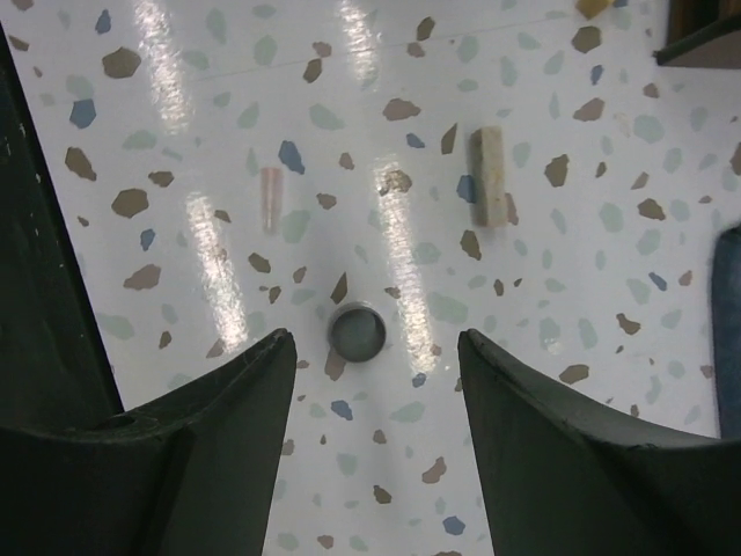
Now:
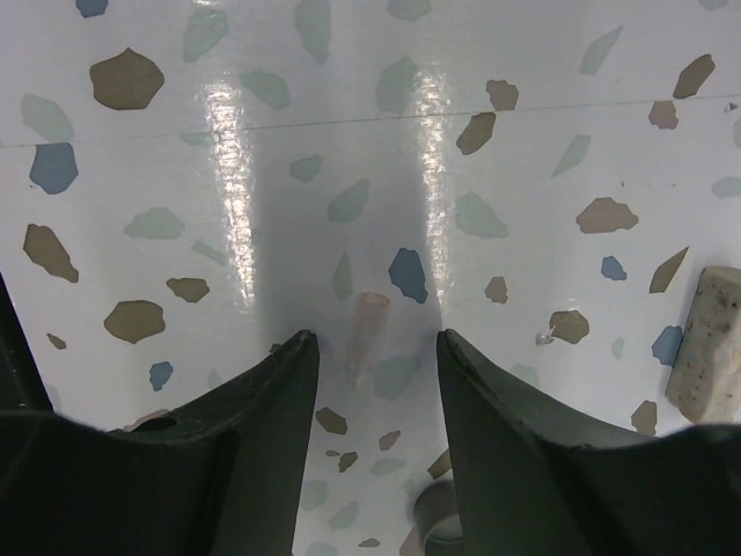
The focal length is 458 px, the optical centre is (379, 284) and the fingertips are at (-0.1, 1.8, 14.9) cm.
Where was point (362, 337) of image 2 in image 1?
[269, 197]
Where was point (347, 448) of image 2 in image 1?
[273, 283]
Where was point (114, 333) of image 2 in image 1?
[117, 212]
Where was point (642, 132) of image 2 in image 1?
[406, 60]
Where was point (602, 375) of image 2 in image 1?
[430, 213]
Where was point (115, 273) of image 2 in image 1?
[117, 173]
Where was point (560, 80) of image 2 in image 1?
[353, 37]
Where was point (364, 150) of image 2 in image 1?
[252, 86]
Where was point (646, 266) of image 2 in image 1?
[435, 138]
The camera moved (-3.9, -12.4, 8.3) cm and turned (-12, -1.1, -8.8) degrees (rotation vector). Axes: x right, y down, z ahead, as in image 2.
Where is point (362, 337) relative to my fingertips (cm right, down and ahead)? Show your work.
Same point in image 1: (269, 197)
Lens distortion: small
With the camera's turn undone = (269, 197) rotated by (12, 1.1, 8.8) degrees = (294, 76)
Shift in y = 76 - 337 = -261 px
Pixels from centre = 76 - 284 = -208 px
Depth = (focal length * move down - pixels from centre * move ahead) / shift = (458 * (-12.4) - (-208) * 8.3) / (-261) = (-5679.2 - (-1726.4)) / (-261) = -3952.8 / (-261) = 15.1 cm
Right of the camera = (x - centre x) * depth / focal length = (362 - 379) * 15.1 / 458 = -0.6 cm
Down from the camera = (y - centre y) * depth / focal length = (337 - 284) * 15.1 / 458 = 1.7 cm
Offset = (right, down, depth) - fingertips = (-0.6, 1.7, 15.1) - (-0.1, 1.8, 14.9) = (-0.5, -0.1, 0.2) cm
If I closed now, would that point be between the fingertips? yes
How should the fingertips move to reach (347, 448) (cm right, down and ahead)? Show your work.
Same point in image 1: (273, 283)
Lens distortion: small
With the camera's turn undone = (273, 283) rotated by (12, 1.1, 8.8) degrees = (288, 170)
Shift in y = 170 - 448 = -278 px
Pixels from centre = 170 - 284 = -114 px
Depth = (focal length * move down - pixels from centre * move ahead) / shift = (458 * (-12.4) - (-114) * 8.3) / (-278) = (-5679.2 - (-946.2)) / (-278) = -4733 / (-278) = 17.0 cm
Right of the camera = (x - centre x) * depth / focal length = (347 - 379) * 17.0 / 458 = -1.2 cm
Down from the camera = (y - centre y) * depth / focal length = (448 - 284) * 17.0 / 458 = 6.1 cm
Offset = (right, down, depth) - fingertips = (-1.2, 6.1, 17.0) - (-0.1, 1.8, 14.9) = (-1.1, 4.3, 2.1) cm
If I closed now, would that point be between the fingertips? no
